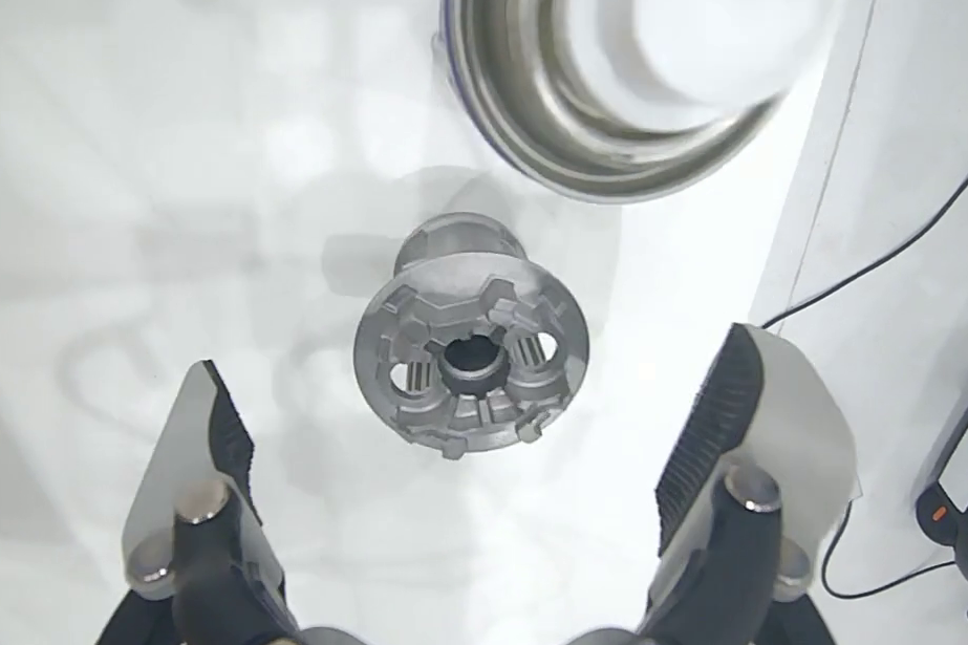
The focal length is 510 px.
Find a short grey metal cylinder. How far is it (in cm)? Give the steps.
Pixel: (492, 387)
Edge pixels: (394, 274), (546, 426)
Span in pixels = √((546 - 394)² + (426 - 274)²) = 215 px
Real span ≈ 5.3 cm
Distance from the camera = focal length · real span / span in pixels = 510 · 5.3 / 215 = 12.6 cm
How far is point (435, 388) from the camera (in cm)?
12.8
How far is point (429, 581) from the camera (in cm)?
24.7
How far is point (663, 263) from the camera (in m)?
0.176
